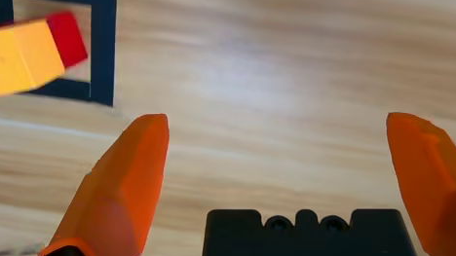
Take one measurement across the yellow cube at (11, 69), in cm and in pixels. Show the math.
True size ≈ 4.0 cm
Edge pixels: (1, 28), (17, 92)
Size in the image = √((17 − 1)² + (92 − 28)²) = 66 px
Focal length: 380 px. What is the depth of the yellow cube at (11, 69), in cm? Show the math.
Depth = focal length × true size ÷ size in the image = 380 × 4.0 ÷ 66 = 23.0 cm
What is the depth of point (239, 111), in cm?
32.8
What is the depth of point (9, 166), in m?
0.351
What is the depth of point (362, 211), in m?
0.083
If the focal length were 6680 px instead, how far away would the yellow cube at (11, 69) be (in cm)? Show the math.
Depth = focal length × true size ÷ size in the image = 6680 × 4.0 ÷ 66 = 404.8 cm
